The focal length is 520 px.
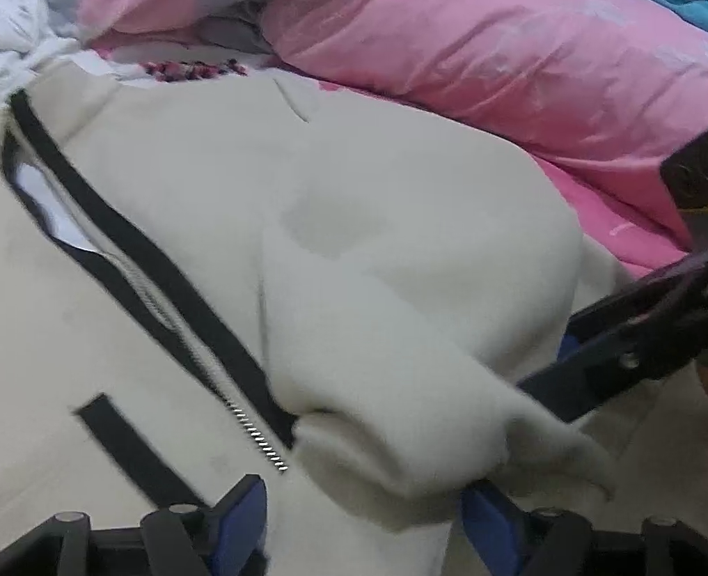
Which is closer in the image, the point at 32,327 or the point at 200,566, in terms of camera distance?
the point at 200,566

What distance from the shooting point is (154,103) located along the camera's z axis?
354mm

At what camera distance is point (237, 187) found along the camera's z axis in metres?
0.291

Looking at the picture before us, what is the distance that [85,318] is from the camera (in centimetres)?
20.6

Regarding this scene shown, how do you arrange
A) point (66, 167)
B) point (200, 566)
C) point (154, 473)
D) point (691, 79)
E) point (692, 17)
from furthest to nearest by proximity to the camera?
point (692, 17) → point (691, 79) → point (66, 167) → point (154, 473) → point (200, 566)

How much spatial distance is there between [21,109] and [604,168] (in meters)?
0.461

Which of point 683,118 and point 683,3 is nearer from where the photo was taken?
point 683,118

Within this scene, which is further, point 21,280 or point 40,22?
point 40,22

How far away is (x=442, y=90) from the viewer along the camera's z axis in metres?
0.445

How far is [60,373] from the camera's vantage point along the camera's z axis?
0.183 m

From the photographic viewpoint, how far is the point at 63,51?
1.495 feet

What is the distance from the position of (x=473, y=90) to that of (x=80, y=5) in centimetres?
42.3

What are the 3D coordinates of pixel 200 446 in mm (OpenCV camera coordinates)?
(-56, 56, 175)

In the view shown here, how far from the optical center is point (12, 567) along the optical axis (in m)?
0.067

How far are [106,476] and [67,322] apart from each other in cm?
7.9

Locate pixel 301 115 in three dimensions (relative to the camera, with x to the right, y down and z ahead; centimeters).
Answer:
(-3.8, -12.5, 36.0)

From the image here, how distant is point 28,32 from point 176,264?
41.6 centimetres

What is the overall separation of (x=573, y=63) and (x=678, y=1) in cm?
24.3

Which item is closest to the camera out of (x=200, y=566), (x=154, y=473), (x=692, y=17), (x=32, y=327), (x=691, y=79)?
(x=200, y=566)

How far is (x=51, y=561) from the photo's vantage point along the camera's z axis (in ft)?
0.246

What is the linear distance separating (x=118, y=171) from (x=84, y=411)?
170 millimetres

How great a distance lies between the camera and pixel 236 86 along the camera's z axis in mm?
388

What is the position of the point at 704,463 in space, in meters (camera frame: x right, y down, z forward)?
(0.185, 0.085, 0.217)
